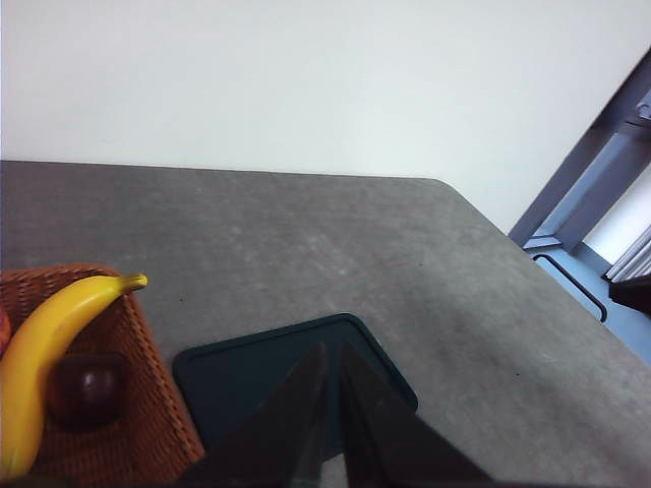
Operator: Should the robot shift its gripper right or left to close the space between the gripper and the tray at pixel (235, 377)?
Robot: left
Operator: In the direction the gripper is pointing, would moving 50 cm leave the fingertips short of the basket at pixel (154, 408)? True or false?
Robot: false
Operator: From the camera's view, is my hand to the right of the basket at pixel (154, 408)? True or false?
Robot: true
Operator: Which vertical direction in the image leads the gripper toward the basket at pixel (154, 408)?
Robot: down
